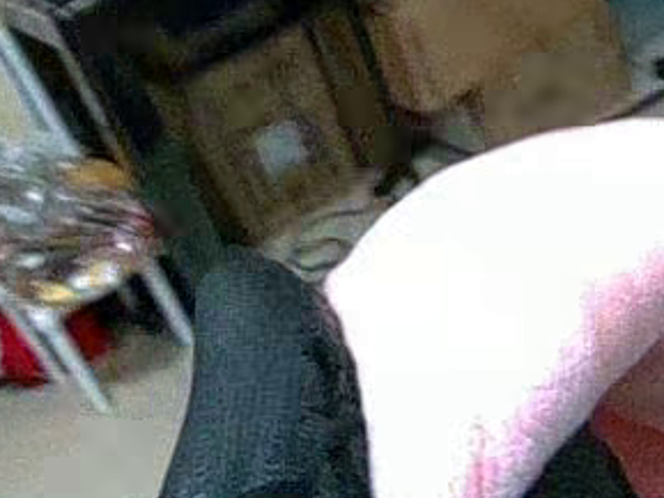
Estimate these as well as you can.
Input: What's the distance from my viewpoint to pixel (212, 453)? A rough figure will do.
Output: 0.06 m
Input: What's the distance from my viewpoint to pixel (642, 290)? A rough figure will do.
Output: 0.07 m
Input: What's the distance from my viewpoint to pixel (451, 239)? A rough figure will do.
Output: 0.07 m
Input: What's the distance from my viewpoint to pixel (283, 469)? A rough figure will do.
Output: 0.06 m
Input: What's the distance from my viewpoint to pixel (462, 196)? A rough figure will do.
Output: 0.08 m
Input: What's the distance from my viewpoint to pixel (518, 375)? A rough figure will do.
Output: 0.06 m
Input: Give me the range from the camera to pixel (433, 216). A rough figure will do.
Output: 0.08 m
